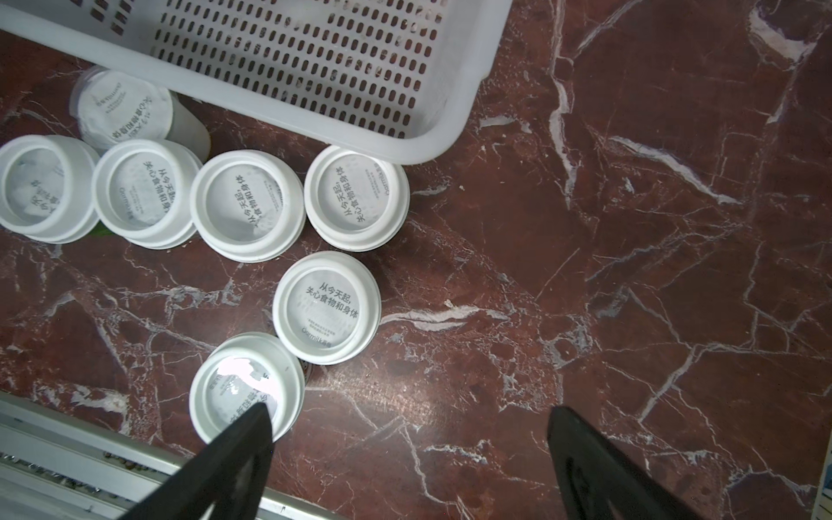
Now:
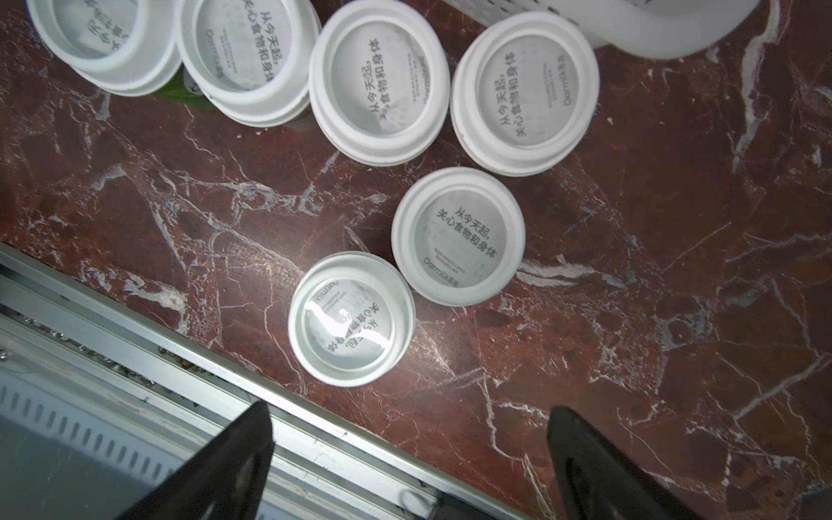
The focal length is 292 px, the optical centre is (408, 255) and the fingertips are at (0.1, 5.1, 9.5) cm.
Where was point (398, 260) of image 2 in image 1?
[280, 334]
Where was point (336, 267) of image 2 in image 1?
[224, 349]
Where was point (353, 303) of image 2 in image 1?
[245, 378]
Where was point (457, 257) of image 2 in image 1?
[326, 322]
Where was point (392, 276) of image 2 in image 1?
[276, 348]
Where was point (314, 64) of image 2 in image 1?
[190, 203]
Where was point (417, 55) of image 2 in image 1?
[272, 180]
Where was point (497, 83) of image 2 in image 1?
[335, 188]
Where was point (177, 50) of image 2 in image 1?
[95, 207]
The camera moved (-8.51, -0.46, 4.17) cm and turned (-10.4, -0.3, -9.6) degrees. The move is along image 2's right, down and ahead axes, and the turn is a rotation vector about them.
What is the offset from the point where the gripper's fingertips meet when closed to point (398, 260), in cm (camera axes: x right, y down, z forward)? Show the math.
Match in image 1: (280, 334)
Lens distortion: small
Without the rotation = (280, 334) rotated by (10.4, 0.3, 9.6) degrees = (278, 258)
Shift in x = 278 − 398 = -120 px
Pixels from centre = 278 − 408 = -130 px
Depth = (focal length × move right − pixels from centre × move ahead) ÷ shift = (292 × (-8.51) − (-130) × 4.17) ÷ (-120) = (-2484.92 − (-542.1)) ÷ (-120) = -1942.82 ÷ (-120) = 16.2 cm
Right of the camera = (x − centre x) × depth ÷ focal length = (398 − 408) × 16.2 ÷ 292 = -0.6 cm
Down from the camera = (y − centre y) × depth ÷ focal length = (260 − 255) × 16.2 ÷ 292 = 0.3 cm
Offset = (right, down, depth) − fingertips = (-0.6, 0.3, 16.2) − (0.1, 5.1, 9.5) = (-0.7, -4.8, 6.7) cm
Would the fingertips close on that exact spot? no
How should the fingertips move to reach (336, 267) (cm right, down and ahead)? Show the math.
Match in image 1: (224, 349)
Lens distortion: small
Without the rotation = (224, 349) rotated by (10.4, 0.3, 9.6) degrees = (223, 263)
Shift in x = 223 − 336 = -113 px
Pixels from centre = 223 − 408 = -185 px
Depth = (focal length × move right − pixels from centre × move ahead) ÷ shift = (292 × (-8.51) − (-185) × 4.17) ÷ (-113) = (-2484.92 − (-771.45)) ÷ (-113) = -1713.47 ÷ (-113) = 15.2 cm
Right of the camera = (x − centre x) × depth ÷ focal length = (336 − 408) × 15.2 ÷ 292 = -3.7 cm
Down from the camera = (y − centre y) × depth ÷ focal length = (267 − 255) × 15.2 ÷ 292 = 0.6 cm
Offset = (right, down, depth) − fingertips = (-3.7, 0.6, 15.2) − (0.1, 5.1, 9.5) = (-3.8, -4.5, 5.7) cm
Would the fingertips close on that exact spot? no
